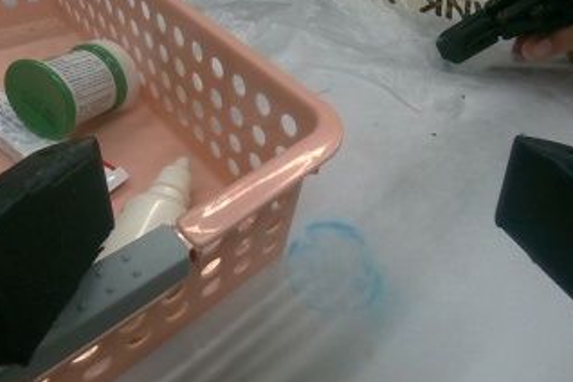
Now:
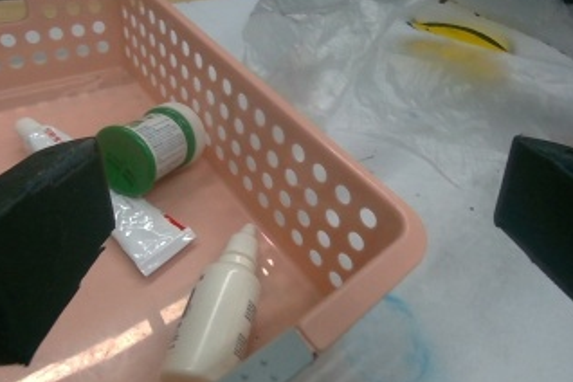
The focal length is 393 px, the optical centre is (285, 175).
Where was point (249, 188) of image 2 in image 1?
[185, 122]
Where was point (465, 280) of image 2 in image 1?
[424, 204]
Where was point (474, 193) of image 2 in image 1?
[437, 119]
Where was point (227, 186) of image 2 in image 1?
[167, 126]
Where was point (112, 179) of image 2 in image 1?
[35, 122]
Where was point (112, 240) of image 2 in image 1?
hidden
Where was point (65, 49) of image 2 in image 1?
out of view
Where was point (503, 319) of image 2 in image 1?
[463, 240]
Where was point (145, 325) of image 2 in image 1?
hidden
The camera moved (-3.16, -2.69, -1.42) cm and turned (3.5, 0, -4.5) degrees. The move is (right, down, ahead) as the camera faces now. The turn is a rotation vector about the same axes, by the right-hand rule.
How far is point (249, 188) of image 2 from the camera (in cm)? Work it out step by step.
In image 1: (185, 122)
Lens distortion: small
Corrected for the turn = (185, 122) rotated by (-3.5, 0, 4.5) degrees = (189, 139)
Parallax in x = 189 - 249 = -60 px
Pixels from centre = 189 - 285 = -96 px
Depth = (focal length × move right - pixels from centre × move ahead) / parallax = (393 × (-3.16) - (-96) × (-1.42)) / (-60) = (-1241.88 - 136.32) / (-60) = -1378.2 / (-60) = 23.0 cm
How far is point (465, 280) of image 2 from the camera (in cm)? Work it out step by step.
In image 1: (424, 204)
Lens distortion: small
Corrected for the turn = (424, 204) rotated by (-3.5, 0, 4.5) degrees = (421, 239)
Parallax in x = 421 - 465 = -44 px
Pixels from centre = 421 - 285 = 136 px
Depth = (focal length × move right - pixels from centre × move ahead) / parallax = (393 × (-3.16) - 136 × (-1.42)) / (-44) = (-1241.88 - (-193.12)) / (-44) = -1048.76 / (-44) = 23.8 cm
